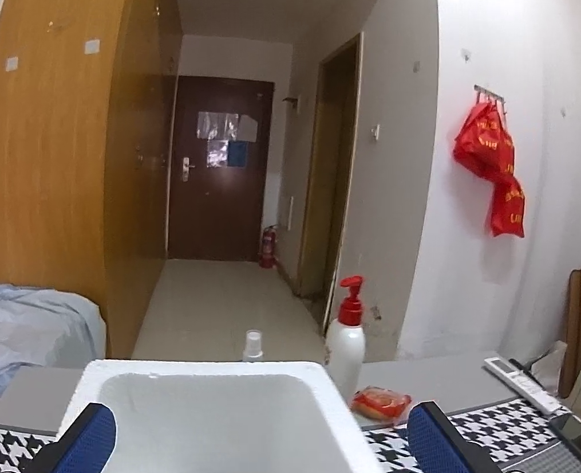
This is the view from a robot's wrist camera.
How far away does the spot at 281,433 sit from the point where this was shot? (in metres) Answer: 0.24 metres
What depth does the camera see the spot at 198,51 at? (in metres) Answer: 3.45 metres
Which is nearer in depth, the spot at 330,81 or the spot at 28,288? Answer: the spot at 28,288
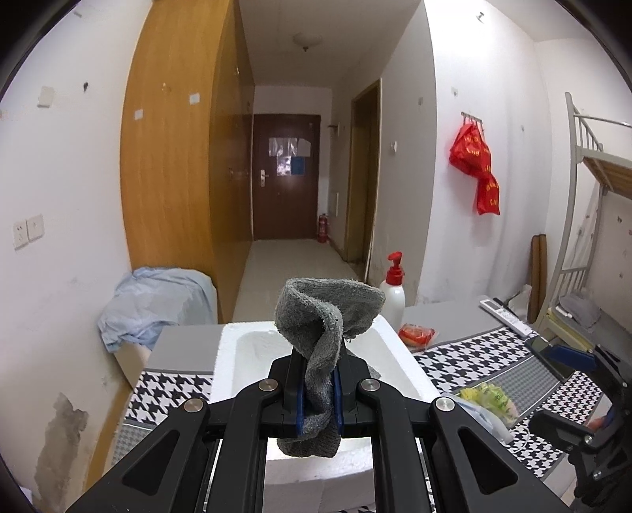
How far away does the spot at 358,99 sit from the point where this was shot? (in metres) Answer: 2.16 metres
What depth does the camera see the spot at 192,128 at? (in metres) Answer: 1.00 metres
Which is nearer in depth, the spot at 189,258 or the spot at 351,251? Answer: the spot at 189,258
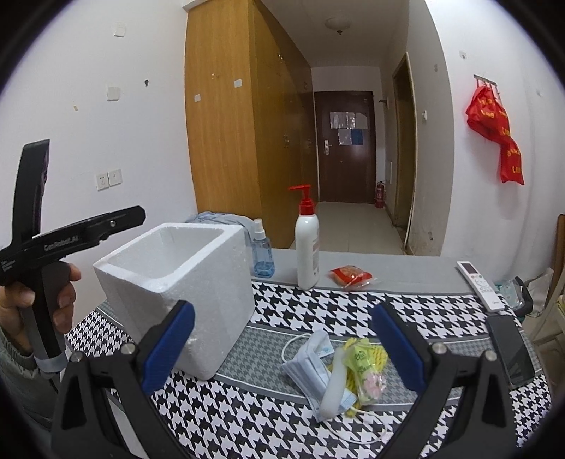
How far away does the spot at 313,100 sit from the point where this was shot? (in metres) Answer: 3.17 metres
What depth does the camera see the spot at 231,158 at? (in metres) Answer: 1.45 metres
Which is nearer in depth, the spot at 243,391 or the spot at 167,194? Answer: the spot at 243,391
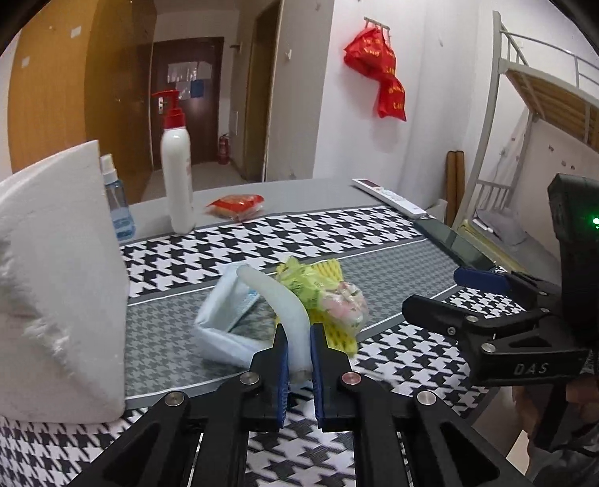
How far away does the spot at 115,327 sit from the point where this was shot? (in metres) Answer: 0.15 metres
What depth does the camera see the spot at 310,255 at? (in metres) Answer: 0.31 metres
Which is nearer in depth, the spot at 330,139 or the spot at 156,103? Answer: the spot at 330,139
